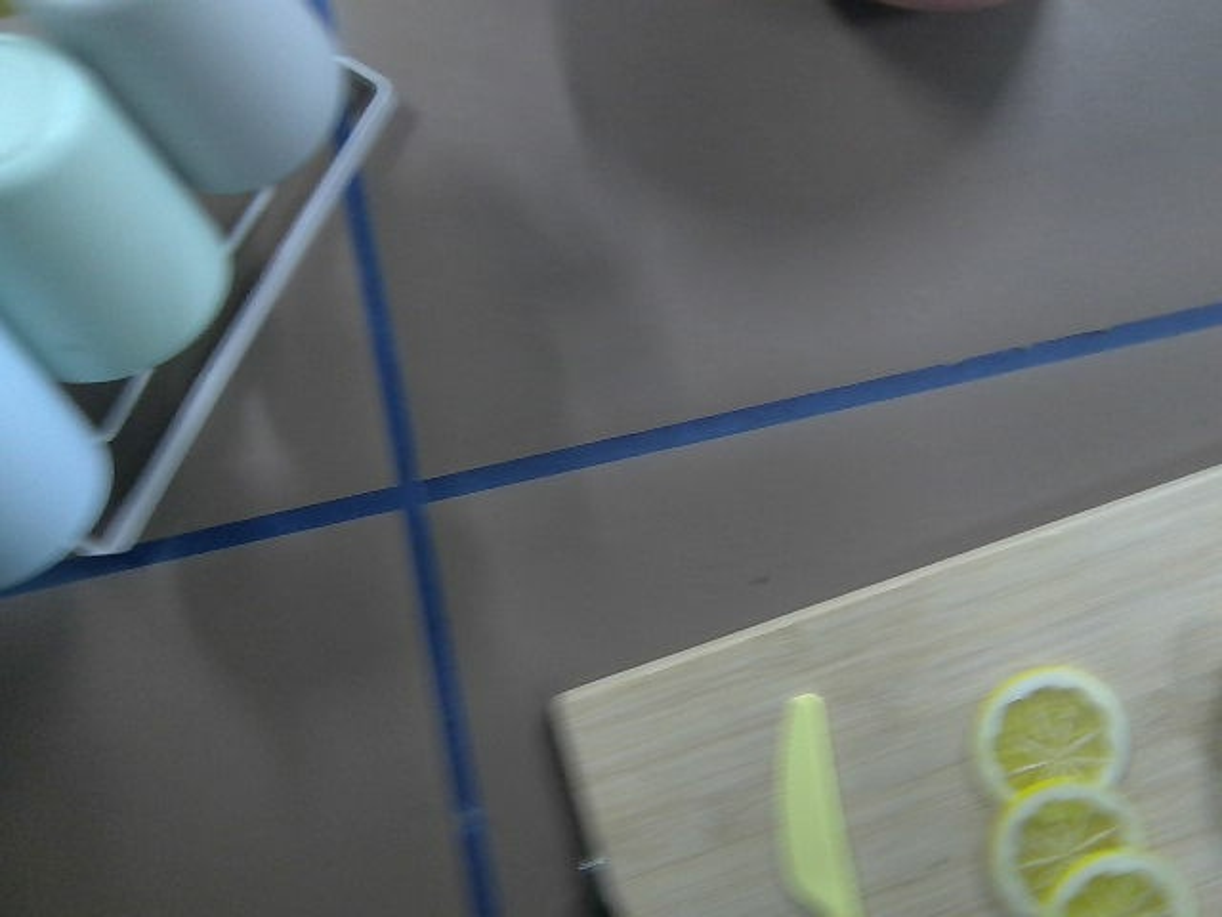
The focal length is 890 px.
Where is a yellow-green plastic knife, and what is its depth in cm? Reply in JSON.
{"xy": [818, 814], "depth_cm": 35.2}
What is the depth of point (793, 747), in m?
0.35
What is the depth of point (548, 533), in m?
0.37
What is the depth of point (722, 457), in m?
0.38
